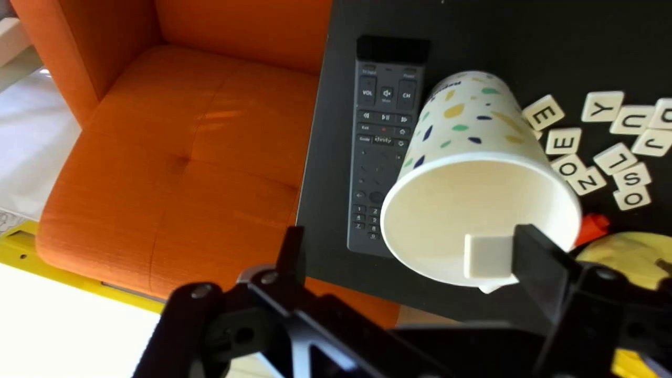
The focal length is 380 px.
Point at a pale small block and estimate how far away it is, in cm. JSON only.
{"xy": [602, 103], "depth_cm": 23.8}
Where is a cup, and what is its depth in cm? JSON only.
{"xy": [479, 185], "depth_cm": 24.2}
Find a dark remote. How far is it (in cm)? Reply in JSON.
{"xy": [388, 82], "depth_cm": 24.2}
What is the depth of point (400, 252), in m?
0.205
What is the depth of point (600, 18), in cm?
21.1
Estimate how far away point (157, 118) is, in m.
0.670
